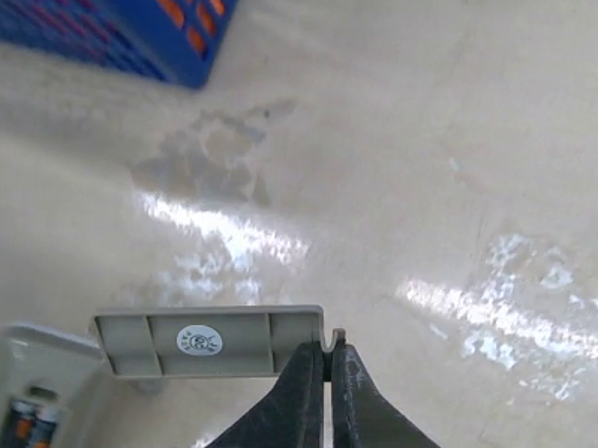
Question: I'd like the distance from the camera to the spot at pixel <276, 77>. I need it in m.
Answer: Approx. 0.390 m.

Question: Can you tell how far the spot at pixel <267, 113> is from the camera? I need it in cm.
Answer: Approx. 38.4 cm.

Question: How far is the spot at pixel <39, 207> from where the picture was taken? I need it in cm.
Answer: Approx. 40.5 cm.

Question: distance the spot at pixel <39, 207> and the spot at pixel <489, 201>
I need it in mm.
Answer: Approx. 290 mm.

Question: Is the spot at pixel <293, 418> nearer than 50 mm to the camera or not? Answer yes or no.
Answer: No.

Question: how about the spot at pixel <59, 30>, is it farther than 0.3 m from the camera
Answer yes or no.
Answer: Yes.

